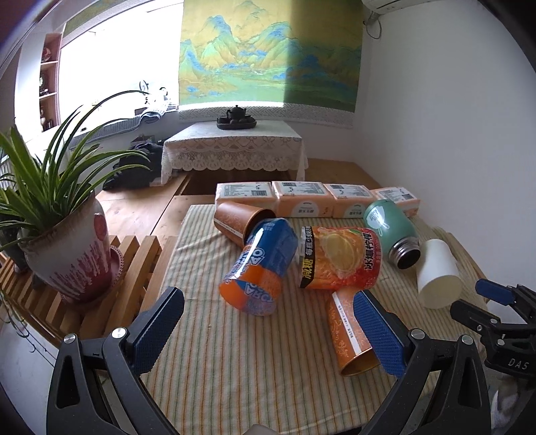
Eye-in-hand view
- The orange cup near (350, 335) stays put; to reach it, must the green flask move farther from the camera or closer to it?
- closer
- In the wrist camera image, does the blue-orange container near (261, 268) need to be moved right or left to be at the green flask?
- right
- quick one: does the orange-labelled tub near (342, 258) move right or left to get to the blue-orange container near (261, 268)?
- left
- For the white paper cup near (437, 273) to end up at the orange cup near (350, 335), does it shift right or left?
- left
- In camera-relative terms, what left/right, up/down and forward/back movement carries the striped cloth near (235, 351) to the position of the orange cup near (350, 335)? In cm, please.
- 11.3 centimetres to the right, 3.7 centimetres up and 3.2 centimetres back
